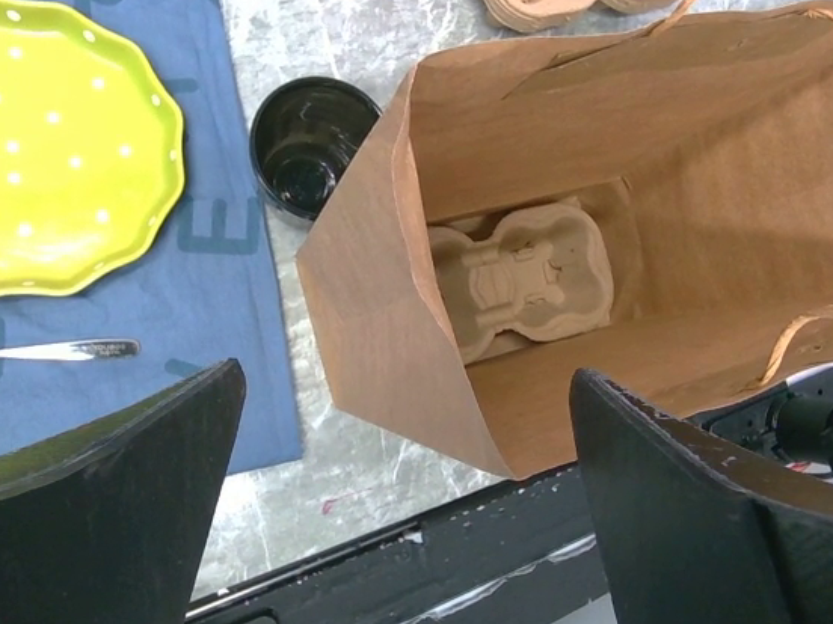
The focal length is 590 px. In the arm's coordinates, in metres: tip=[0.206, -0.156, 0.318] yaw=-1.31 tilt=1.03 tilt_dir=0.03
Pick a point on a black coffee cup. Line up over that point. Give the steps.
Black coffee cup: at (311, 125)
Where the gripper would land: (274, 371)
Offset right in the picture ≈ 0.015 m
Offset up in the picture ≈ 0.173 m
Picture right, in the arm's axes = (cos(yaw), sin(yaw)) = (cos(-1.31), sin(-1.31)) = (0.258, -0.966)
Picture up, in the arm's axes = (-sin(yaw), cos(yaw)) = (0.966, 0.258)
Move = offset right * picture right + offset up * picture up = 0.015 * (0.258, -0.966) + 0.173 * (0.966, 0.258) = (0.171, 0.030) m
Target = tip + move = (0.206, -0.156) + (0.171, 0.030) = (0.377, -0.126) m
Length of the move = sqrt(0.171^2 + 0.030^2) = 0.174 m
Lined up already (within 0.02 m)? 0.174 >= 0.02, so no
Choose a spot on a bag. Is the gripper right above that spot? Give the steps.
Bag: at (734, 148)
Where the gripper would land: (274, 371)
Offset right in the picture ≈ 0.256 m
Offset up in the picture ≈ 0.142 m
Picture right, in the arm's axes = (cos(yaw), sin(yaw)) = (cos(-1.31), sin(-1.31)) = (0.258, -0.966)
Picture up, in the arm's axes = (-sin(yaw), cos(yaw)) = (0.966, 0.258)
Move = offset right * picture right + offset up * picture up = 0.256 * (0.258, -0.966) + 0.142 * (0.966, 0.258) = (0.203, -0.211) m
Target = tip + move = (0.206, -0.156) + (0.203, -0.211) = (0.409, -0.367) m
Length of the move = sqrt(0.203^2 + (-0.211)^2) = 0.293 m
Lined up (within 0.02 m)? 0.293 >= 0.02, so no
